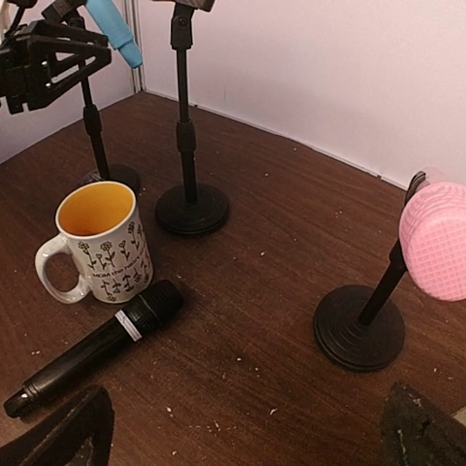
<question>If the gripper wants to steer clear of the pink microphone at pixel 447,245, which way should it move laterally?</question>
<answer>Left.</answer>
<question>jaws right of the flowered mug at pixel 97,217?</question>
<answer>Yes.</answer>
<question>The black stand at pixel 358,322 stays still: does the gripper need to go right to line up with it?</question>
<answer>Yes.</answer>
